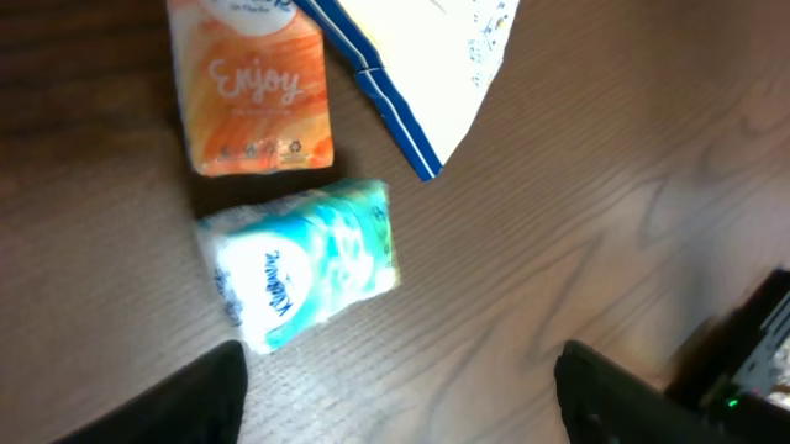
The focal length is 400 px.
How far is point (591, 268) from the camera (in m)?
0.293
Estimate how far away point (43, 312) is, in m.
0.148
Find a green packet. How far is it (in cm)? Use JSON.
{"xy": [300, 253], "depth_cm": 14.4}
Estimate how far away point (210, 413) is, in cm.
7.9
